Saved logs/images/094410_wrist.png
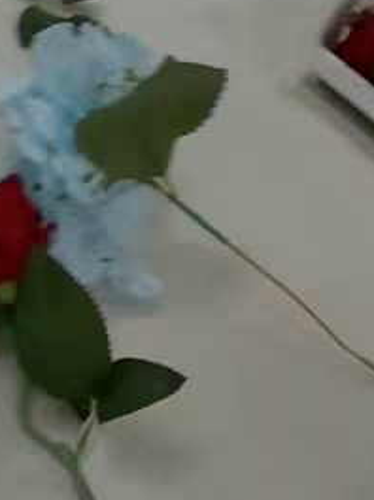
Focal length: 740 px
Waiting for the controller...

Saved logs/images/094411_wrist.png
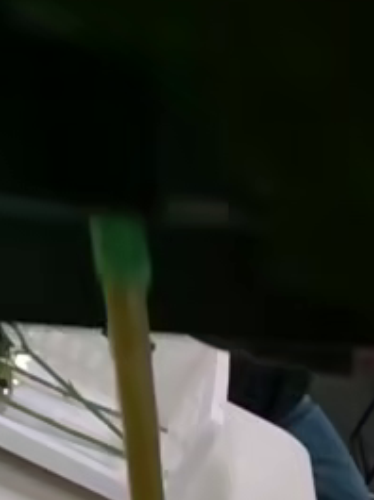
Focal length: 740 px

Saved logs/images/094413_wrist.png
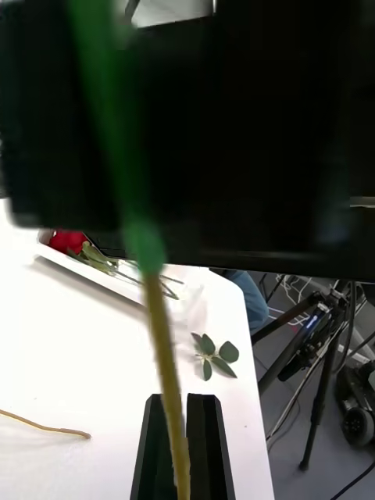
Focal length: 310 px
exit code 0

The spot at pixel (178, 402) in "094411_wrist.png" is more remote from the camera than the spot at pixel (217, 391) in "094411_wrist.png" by 0.13 meters.
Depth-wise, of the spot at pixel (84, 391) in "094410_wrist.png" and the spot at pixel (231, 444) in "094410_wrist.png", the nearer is the spot at pixel (84, 391) in "094410_wrist.png".
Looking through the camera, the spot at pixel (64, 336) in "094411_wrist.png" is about 0.86 meters away.
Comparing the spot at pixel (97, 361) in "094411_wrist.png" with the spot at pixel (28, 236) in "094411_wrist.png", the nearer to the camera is the spot at pixel (28, 236) in "094411_wrist.png".
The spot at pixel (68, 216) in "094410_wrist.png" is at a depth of 0.41 meters.
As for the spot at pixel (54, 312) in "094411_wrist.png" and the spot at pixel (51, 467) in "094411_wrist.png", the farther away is the spot at pixel (51, 467) in "094411_wrist.png".
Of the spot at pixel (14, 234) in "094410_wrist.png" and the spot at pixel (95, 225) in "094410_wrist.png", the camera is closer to the spot at pixel (14, 234) in "094410_wrist.png".
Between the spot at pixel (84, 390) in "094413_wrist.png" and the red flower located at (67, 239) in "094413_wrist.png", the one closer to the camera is the spot at pixel (84, 390) in "094413_wrist.png".
